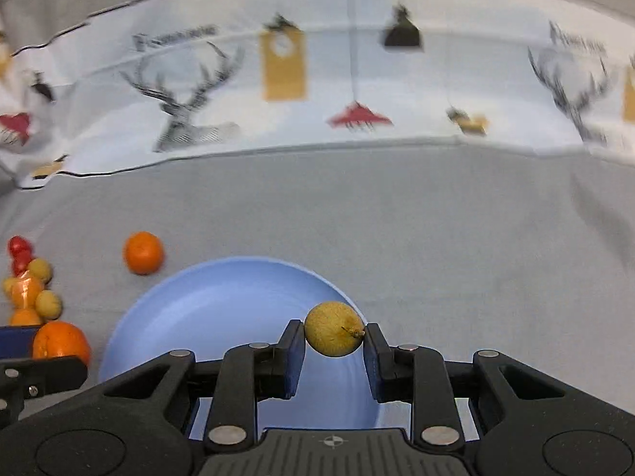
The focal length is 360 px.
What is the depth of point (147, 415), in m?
0.058
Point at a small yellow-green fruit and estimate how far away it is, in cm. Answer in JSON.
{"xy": [333, 328], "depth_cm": 13.7}
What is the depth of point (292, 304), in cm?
27.6
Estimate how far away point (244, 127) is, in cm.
45.9
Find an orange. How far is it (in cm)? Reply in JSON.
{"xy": [61, 341], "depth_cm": 14.7}
